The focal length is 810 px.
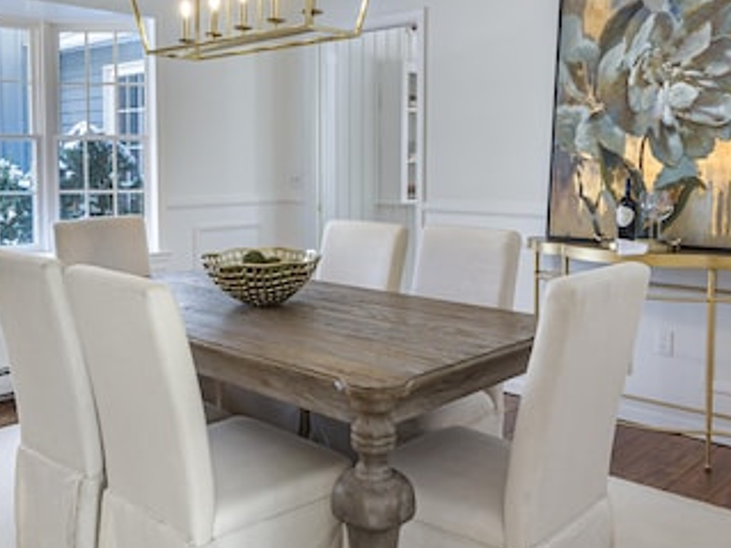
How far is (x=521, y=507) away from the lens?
6.03 feet

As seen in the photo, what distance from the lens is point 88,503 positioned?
2.23 meters

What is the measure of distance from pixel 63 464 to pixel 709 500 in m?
2.36

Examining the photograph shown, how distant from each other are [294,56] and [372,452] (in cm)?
432

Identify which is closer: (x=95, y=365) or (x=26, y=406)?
(x=95, y=365)

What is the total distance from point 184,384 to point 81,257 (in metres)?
1.98

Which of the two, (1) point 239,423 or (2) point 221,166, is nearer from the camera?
(1) point 239,423

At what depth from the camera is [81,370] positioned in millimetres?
2174

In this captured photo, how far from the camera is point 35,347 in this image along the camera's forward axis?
88.6 inches

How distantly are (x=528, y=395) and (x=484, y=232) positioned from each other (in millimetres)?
1375

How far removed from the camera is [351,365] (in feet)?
6.47

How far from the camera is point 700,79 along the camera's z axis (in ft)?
12.0

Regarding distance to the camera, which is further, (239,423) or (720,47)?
(720,47)

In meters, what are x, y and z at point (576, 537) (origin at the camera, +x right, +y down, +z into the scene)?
(0.51, 0.64, 2.01)

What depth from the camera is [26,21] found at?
15.1ft

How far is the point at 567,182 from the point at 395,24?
1555 millimetres

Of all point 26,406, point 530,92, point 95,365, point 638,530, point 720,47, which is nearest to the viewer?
point 95,365

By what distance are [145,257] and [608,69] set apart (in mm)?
2423

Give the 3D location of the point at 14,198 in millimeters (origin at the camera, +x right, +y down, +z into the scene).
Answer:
(-2034, -439, 4596)

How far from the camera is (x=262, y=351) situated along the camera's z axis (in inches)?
83.5

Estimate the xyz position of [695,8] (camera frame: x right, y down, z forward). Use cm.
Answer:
(148, -119, 365)

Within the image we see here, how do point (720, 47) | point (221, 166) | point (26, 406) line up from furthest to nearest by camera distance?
point (221, 166)
point (720, 47)
point (26, 406)

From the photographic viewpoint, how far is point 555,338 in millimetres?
1762
